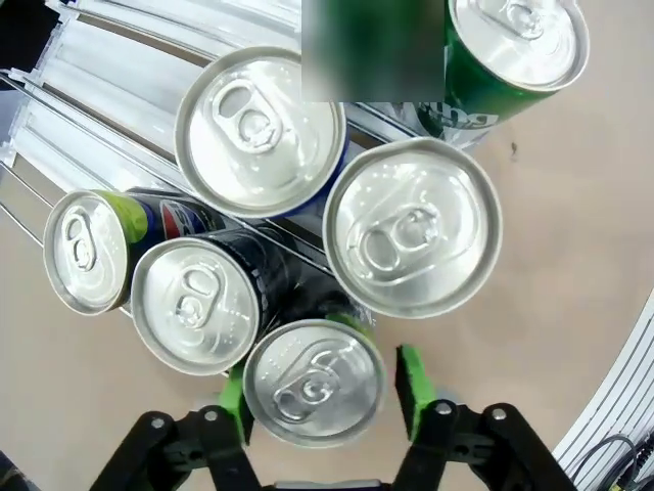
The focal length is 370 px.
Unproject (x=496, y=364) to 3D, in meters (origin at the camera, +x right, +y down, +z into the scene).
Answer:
(0.127, 0.088, 0.250)

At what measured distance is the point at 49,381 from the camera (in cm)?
28.4

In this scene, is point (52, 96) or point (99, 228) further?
point (52, 96)

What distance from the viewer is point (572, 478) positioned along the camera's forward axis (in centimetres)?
25.8

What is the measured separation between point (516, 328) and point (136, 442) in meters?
0.253

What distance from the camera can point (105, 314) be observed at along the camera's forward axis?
0.267m

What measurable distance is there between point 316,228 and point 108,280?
13.3 centimetres

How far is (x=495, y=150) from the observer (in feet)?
0.760

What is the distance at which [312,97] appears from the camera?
0.322 feet

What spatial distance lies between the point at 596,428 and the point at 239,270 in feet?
1.143

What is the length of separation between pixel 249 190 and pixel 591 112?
0.271 m

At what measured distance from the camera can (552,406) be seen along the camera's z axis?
25.1 cm

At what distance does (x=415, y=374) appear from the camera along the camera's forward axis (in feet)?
0.426

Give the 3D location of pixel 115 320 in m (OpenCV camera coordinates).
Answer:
(-0.177, 0.060, 0.267)

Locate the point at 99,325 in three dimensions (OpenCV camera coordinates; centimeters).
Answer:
(-19.8, 6.7, 26.9)

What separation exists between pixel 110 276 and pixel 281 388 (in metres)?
0.081

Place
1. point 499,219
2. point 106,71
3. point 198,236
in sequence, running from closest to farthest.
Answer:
point 499,219, point 198,236, point 106,71

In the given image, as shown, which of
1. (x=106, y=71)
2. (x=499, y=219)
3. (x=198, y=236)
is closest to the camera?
(x=499, y=219)

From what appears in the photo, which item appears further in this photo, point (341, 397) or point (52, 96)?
point (52, 96)

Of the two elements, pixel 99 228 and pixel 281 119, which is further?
pixel 99 228

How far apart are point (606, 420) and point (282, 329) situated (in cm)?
33.4

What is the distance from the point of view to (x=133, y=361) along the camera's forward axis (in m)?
0.270

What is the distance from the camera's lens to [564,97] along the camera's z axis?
222 mm
